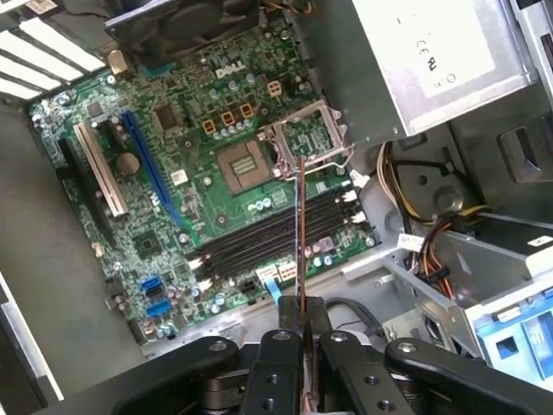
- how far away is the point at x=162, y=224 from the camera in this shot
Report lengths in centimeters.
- 36.3 cm.
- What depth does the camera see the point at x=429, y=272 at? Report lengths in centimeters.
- 35.5 cm.
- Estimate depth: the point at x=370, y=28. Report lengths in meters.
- 0.216 m.
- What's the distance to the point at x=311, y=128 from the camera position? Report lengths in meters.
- 0.360 m.
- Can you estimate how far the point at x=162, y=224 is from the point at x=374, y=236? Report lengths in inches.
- 7.8 in.
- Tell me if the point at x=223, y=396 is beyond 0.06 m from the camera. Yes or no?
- Yes.
